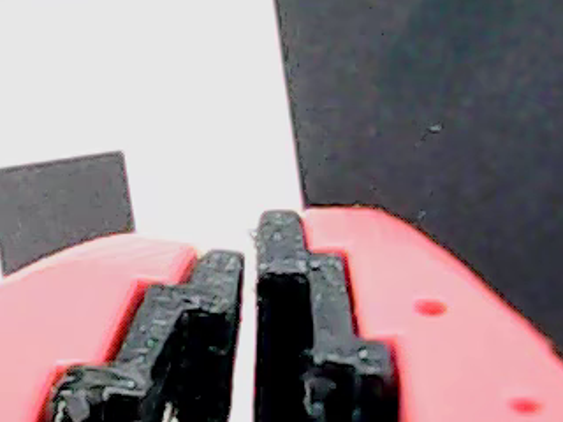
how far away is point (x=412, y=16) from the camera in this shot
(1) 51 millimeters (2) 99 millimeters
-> 2
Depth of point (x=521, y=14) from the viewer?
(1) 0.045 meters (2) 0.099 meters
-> 2
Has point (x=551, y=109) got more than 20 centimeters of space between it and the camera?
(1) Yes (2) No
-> 2
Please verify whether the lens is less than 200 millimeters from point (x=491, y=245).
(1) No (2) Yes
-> 2
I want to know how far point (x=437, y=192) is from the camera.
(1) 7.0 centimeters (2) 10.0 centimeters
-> 2
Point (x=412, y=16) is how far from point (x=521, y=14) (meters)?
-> 0.009 meters
